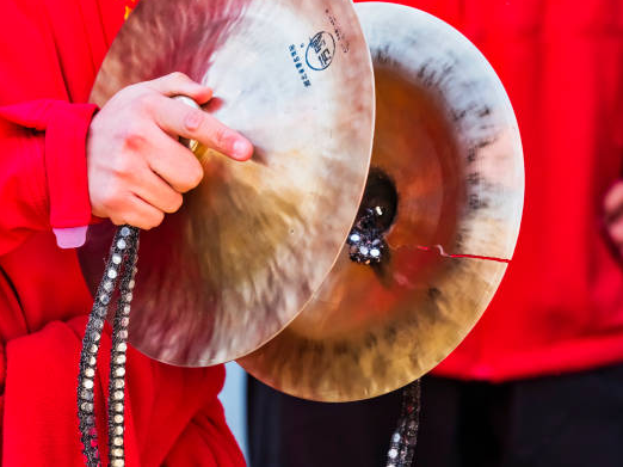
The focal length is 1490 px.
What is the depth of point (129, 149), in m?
0.990
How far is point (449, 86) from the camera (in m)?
1.053
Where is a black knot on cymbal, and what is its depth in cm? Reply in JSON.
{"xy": [374, 220], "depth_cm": 108.5}
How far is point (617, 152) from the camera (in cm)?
118.1
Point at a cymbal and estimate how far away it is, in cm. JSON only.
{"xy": [289, 124], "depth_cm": 96.3}
